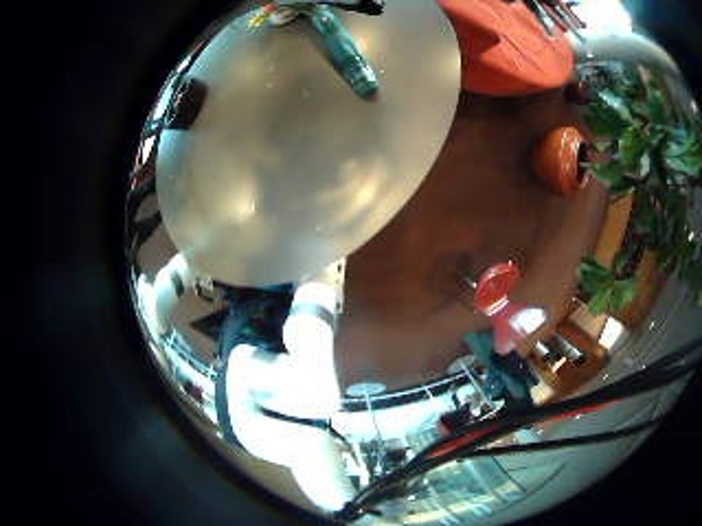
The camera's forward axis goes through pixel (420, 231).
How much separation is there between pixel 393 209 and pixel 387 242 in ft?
2.925

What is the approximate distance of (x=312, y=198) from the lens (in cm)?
25.6

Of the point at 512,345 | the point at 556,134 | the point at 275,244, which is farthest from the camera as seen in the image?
the point at 556,134

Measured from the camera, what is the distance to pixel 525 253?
73.32 inches

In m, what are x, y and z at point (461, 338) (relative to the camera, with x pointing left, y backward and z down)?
(-0.572, -2.047, 1.521)

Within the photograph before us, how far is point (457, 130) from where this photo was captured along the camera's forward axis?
1073 millimetres

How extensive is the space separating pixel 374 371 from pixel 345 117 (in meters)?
2.587

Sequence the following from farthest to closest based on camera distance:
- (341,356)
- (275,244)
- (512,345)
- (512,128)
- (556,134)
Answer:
(341,356) → (512,128) → (556,134) → (512,345) → (275,244)

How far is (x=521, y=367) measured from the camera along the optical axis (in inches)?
57.27

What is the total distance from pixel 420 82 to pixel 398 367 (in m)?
2.689

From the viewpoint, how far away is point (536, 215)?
170.4cm

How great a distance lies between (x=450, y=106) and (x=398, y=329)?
1.825 meters

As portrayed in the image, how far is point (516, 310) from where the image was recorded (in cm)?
110.1

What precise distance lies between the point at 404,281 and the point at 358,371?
1.562 m

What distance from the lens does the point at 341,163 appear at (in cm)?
25.5

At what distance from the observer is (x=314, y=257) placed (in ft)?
0.952

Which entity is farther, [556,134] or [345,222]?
[556,134]

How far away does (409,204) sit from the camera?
45.12 inches

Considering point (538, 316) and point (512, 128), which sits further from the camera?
point (512, 128)

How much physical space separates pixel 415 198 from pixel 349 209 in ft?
2.900

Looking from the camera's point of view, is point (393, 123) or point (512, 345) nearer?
point (393, 123)

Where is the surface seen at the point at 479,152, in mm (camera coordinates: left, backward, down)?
(-460, -1189, -633)

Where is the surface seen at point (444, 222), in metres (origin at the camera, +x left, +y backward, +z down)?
(-0.180, -1.290, -0.074)
